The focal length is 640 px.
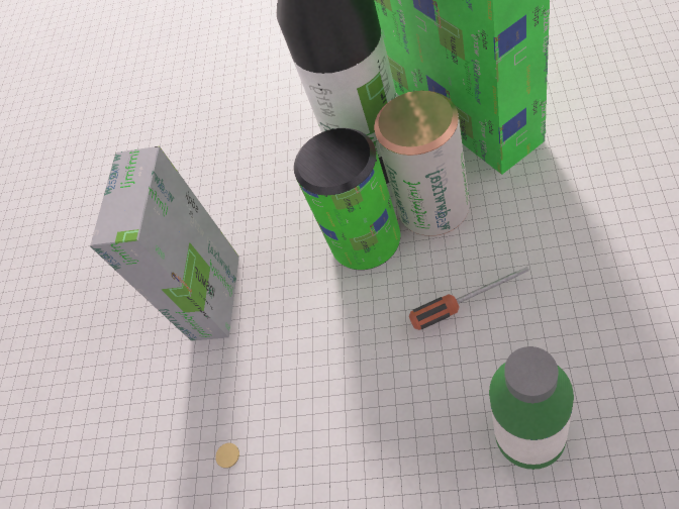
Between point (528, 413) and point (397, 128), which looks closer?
point (528, 413)

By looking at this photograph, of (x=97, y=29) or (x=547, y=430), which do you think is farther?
(x=97, y=29)

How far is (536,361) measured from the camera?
0.369 m

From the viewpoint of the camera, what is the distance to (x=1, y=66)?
2.924 feet

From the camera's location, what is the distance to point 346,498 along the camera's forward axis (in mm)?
481

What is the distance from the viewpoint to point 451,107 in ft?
1.620

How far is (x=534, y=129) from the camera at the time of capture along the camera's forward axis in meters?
0.580

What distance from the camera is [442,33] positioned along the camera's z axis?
52.5 cm

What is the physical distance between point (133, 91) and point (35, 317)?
30.4 cm

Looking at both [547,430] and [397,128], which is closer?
[547,430]

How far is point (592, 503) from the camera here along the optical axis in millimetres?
437

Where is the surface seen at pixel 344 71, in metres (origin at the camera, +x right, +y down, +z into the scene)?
(0.004, -0.143, 0.504)

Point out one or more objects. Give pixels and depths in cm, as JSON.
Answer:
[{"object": "bottle", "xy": [530, 408], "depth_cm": 37.5}, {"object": "screwdriver", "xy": [450, 304], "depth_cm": 52.4}, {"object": "coin", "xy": [227, 455], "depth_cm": 51.9}, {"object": "can", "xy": [349, 197], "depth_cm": 48.8}]

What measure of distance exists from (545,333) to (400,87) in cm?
30.2

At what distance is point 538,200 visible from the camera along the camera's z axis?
0.574 meters

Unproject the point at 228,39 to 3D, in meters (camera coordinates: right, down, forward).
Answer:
(-0.136, -0.265, 0.804)

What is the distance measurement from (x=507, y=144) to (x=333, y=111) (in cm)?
15.9

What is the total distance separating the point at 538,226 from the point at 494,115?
0.105 meters
